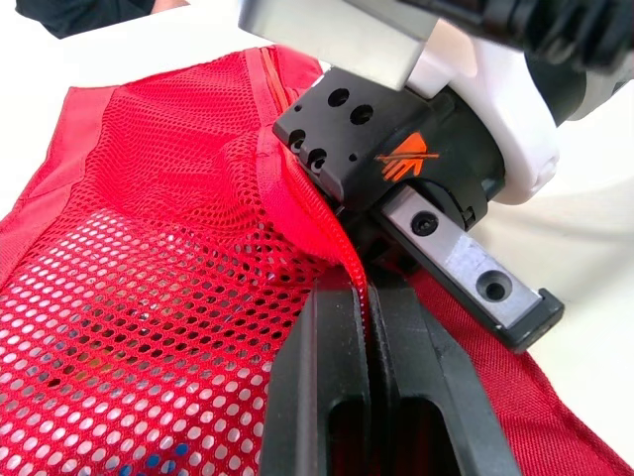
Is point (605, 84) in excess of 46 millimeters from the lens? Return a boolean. True
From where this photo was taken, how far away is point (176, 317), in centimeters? Approximately 10.9 centimeters.
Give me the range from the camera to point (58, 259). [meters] Approximately 0.140 meters.
